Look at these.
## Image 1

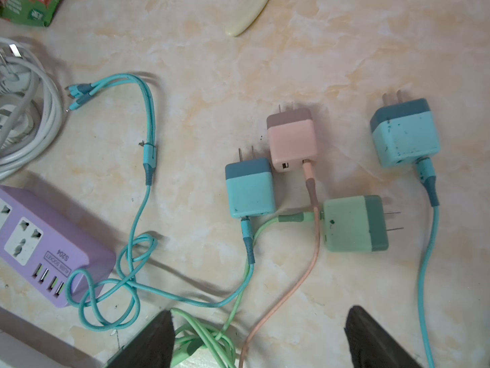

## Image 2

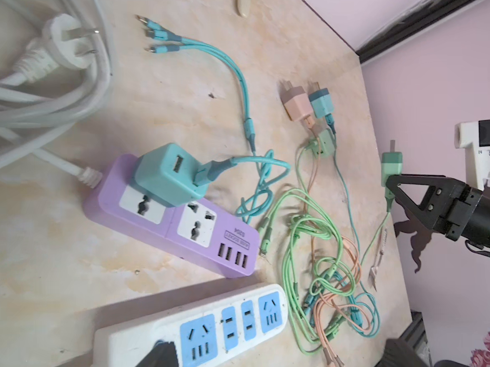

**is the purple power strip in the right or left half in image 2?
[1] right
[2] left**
2

